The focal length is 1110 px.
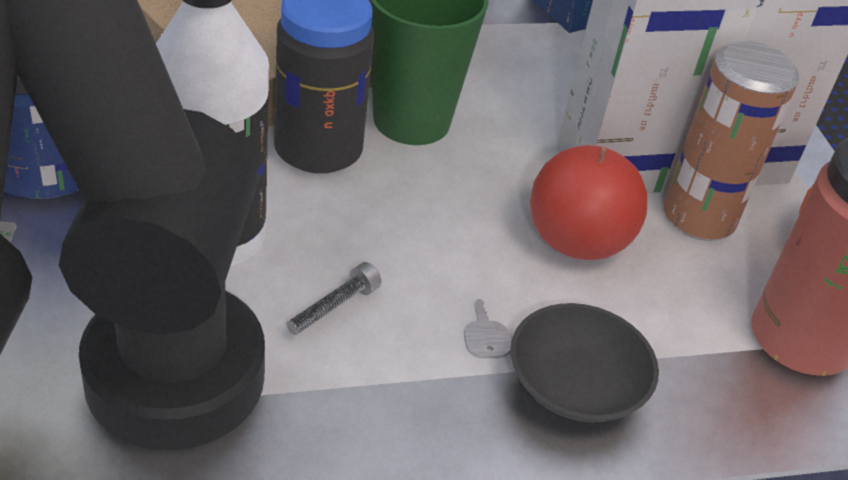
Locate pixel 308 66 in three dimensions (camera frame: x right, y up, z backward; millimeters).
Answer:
(-74, 111, -704)

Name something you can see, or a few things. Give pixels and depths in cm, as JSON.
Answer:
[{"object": "jar", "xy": [322, 82], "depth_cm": 71.2}, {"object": "key", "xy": [486, 336], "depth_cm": 67.7}]

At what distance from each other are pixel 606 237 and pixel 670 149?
0.363 ft

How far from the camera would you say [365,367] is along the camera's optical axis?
0.653 meters

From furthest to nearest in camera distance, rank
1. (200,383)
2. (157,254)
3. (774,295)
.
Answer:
1. (774,295)
2. (200,383)
3. (157,254)

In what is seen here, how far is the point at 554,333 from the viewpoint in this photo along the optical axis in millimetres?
676

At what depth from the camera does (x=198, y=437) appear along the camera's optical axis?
0.590 meters

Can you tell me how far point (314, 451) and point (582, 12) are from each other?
486mm

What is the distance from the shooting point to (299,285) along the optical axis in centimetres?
69.4

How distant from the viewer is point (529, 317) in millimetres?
665

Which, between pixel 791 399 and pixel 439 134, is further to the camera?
pixel 439 134

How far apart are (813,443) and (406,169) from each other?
32.5 centimetres

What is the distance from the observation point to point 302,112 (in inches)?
28.77

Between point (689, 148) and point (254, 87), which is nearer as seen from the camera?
point (254, 87)

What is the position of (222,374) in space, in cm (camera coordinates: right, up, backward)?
(-10.8, -7.2, -59.3)

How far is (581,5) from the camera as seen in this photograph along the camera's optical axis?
3.028 ft

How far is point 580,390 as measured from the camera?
653 millimetres

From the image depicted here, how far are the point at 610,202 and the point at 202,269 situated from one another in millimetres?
289
